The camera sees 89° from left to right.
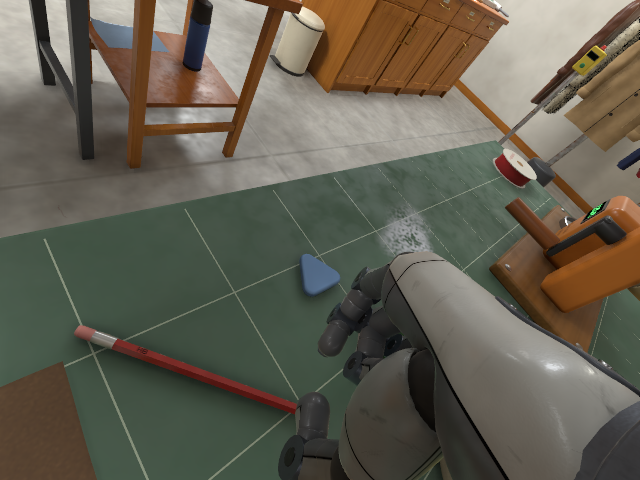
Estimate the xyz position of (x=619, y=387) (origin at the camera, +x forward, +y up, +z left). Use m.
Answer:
(0.066, -0.030, -0.061)

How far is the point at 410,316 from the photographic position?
0.108 metres

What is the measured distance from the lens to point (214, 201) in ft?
1.024

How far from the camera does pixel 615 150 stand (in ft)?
11.534

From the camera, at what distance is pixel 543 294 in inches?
18.34

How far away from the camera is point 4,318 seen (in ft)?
0.627

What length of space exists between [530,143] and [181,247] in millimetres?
4794

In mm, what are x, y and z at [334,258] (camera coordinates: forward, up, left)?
(342, -19, -15)

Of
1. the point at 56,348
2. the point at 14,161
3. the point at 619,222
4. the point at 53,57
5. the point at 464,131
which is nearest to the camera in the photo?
the point at 56,348

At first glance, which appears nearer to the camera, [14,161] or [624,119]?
[14,161]

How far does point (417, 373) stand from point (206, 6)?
151.6 centimetres

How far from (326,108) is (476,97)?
115.77 inches

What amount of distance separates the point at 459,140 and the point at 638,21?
1.418 m

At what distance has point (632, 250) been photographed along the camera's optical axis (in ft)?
1.260

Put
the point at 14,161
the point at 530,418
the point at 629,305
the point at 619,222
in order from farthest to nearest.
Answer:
the point at 14,161, the point at 629,305, the point at 619,222, the point at 530,418

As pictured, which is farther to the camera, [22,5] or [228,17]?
[228,17]

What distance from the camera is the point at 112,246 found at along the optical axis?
24.4 cm

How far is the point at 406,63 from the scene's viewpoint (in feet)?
9.176

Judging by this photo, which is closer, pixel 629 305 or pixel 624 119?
pixel 629 305

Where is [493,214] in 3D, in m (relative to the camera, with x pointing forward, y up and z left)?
(0.586, 0.046, -0.312)

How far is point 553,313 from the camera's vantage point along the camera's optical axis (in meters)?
0.448

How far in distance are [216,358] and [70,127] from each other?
4.900ft

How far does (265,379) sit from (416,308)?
0.561 ft
